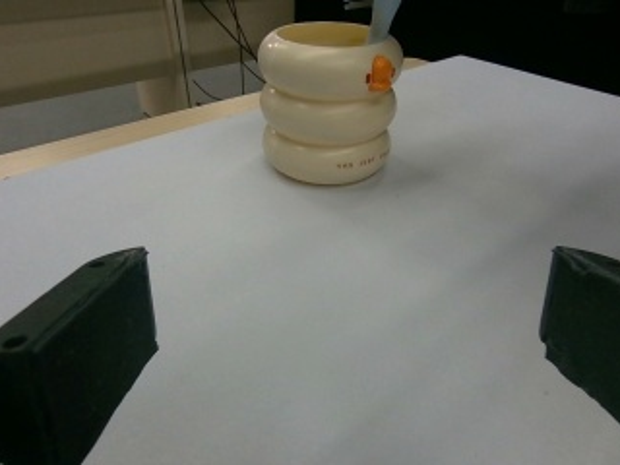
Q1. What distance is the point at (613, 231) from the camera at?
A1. 28.5 cm or so.

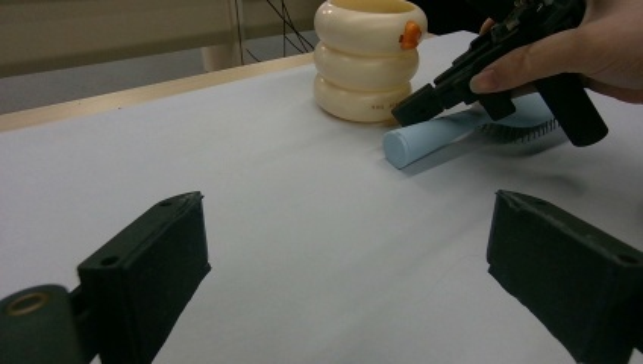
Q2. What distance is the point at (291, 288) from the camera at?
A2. 18.1 cm or so.

